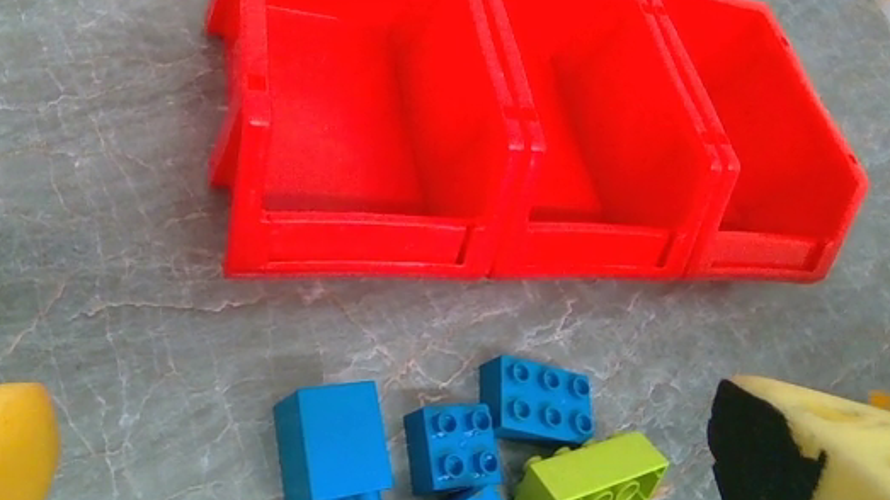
Input: Shifting the big blue brick at (330, 432) which way, right or left in the camera view, would widen the horizontal gap between it and the long lime green lego at (576, 492)?
Output: Left
Input: Splitting the picture with one vertical line so the long lime green lego at (576, 492) and the big blue brick at (330, 432) land on different sides, which side gets the big blue brick at (330, 432): left or right?
Output: Left
